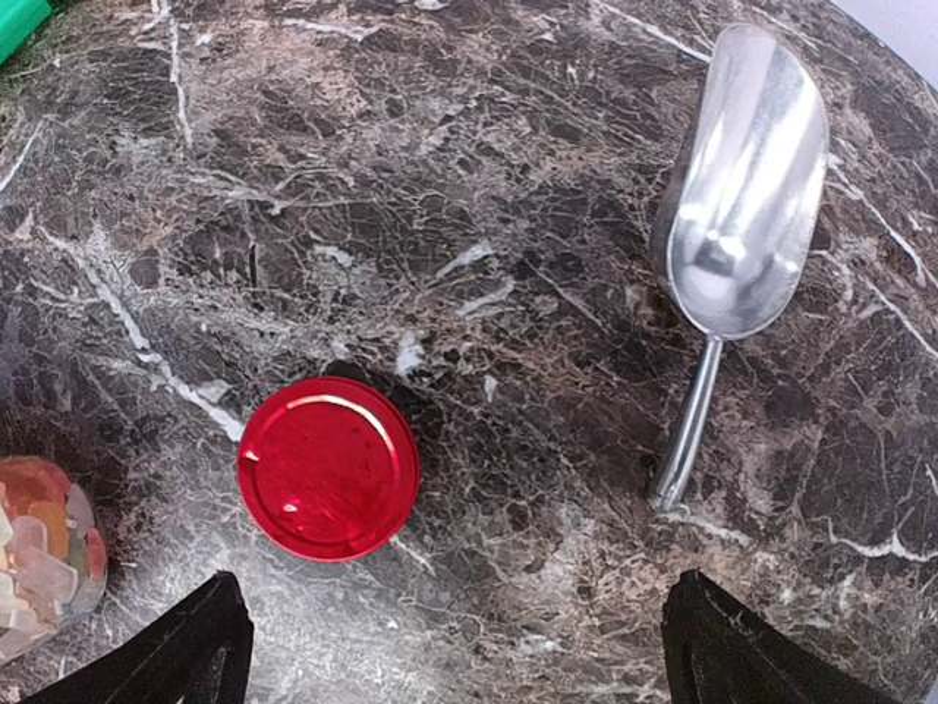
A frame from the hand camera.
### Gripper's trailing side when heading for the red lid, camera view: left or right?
Right.

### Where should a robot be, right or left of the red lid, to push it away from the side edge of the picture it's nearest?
Left.

